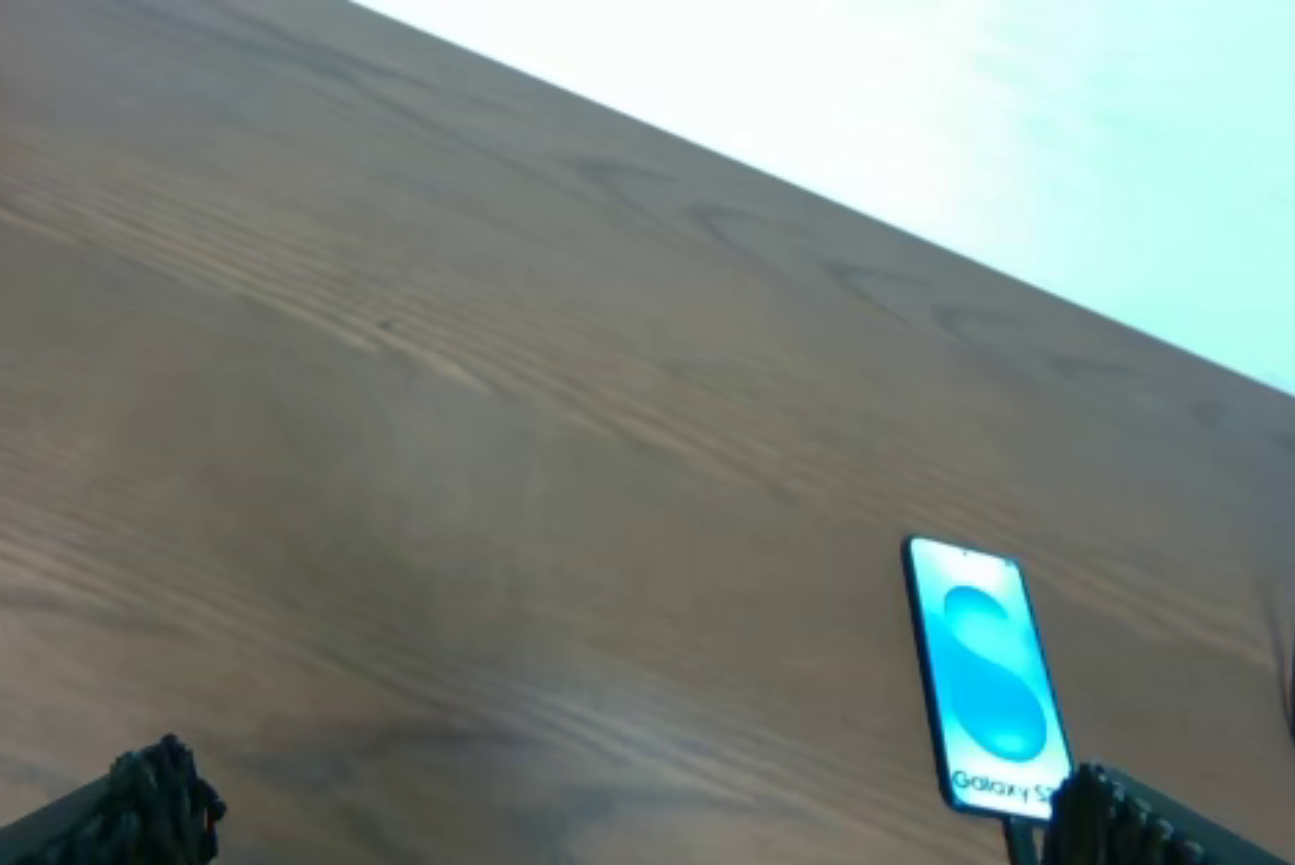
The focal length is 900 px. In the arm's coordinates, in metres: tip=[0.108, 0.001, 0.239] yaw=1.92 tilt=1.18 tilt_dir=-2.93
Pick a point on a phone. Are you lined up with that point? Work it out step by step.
Phone: at (1003, 764)
Going straight down, the gripper lands: below the picture
Error right in the picture ≈ 0.279 m
Error up in the picture ≈ 0.149 m
Picture right, in the arm's axes = (cos(yaw), sin(yaw)) = (cos(1.92), sin(1.92)) = (-0.342, 0.940)
Picture up, in the arm's axes = (-sin(yaw), cos(yaw)) = (-0.940, -0.342)
Move = error right * picture right + error up * picture up = 0.279 * (-0.342, 0.940) + 0.149 * (-0.940, -0.342) = (-0.235, 0.211) m
Goal = tip + move = (0.108, 0.001) + (-0.235, 0.211) = (-0.127, 0.212) m
Distance to move = sqrt((-0.235)^2 + 0.211^2) = 0.316 m
Lined up (within 0.02 m)? 0.316 >= 0.02, so no
